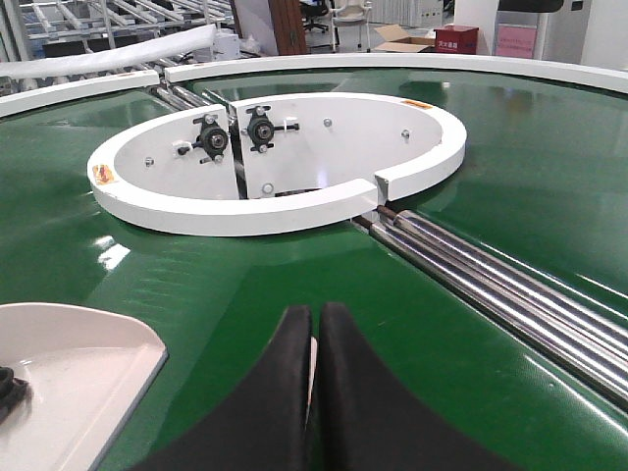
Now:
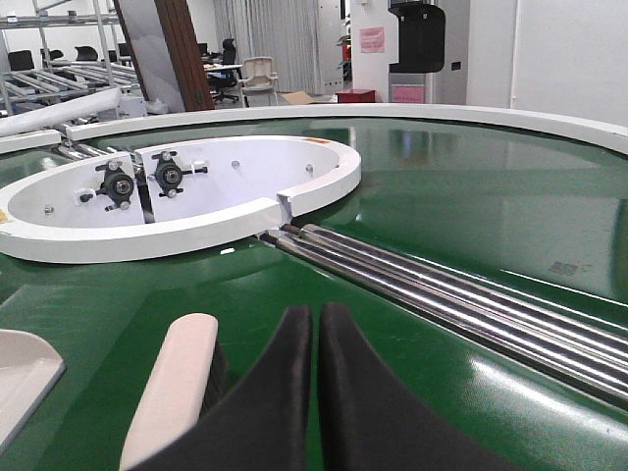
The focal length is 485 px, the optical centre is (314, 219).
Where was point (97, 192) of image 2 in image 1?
[193, 145]
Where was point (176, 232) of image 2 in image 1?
[271, 212]
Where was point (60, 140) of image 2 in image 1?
[158, 81]
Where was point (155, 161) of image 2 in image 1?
[249, 115]
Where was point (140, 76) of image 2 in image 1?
[235, 11]
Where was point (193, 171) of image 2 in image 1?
[285, 127]
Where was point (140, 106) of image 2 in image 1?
[234, 44]
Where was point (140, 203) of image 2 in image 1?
[232, 156]
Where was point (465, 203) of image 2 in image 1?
[584, 200]
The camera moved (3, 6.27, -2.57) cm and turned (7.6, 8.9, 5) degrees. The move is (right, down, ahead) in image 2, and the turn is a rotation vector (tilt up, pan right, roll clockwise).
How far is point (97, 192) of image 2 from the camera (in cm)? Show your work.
Match in image 1: (193, 145)
Lens distortion: small
Corrected for the turn = (193, 145) rotated by (-7.6, -8.9, -5) degrees = (107, 222)
Disparity in y = 222 - 192 = 30 px
Pixels from centre = 222 - 219 = 3 px
Depth = (focal length * move down - pixels from centre * move ahead) / disparity = (485 * 6.27 - 3 * (-2.57)) / 30 = (3040.95 - (-7.71)) / 30 = 3048.66 / 30 = 101.6 cm
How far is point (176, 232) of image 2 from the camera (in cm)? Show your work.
Match in image 1: (271, 212)
Lens distortion: small
Corrected for the turn = (271, 212) rotated by (-7.6, -8.9, -5) degrees = (195, 285)
Disparity in y = 285 - 232 = 53 px
Pixels from centre = 285 - 219 = 66 px
Depth = (focal length * move down - pixels from centre * move ahead) / disparity = (485 * 6.27 - 66 * (-2.57)) / 53 = (3040.95 - (-169.62)) / 53 = 3210.57 / 53 = 60.6 cm
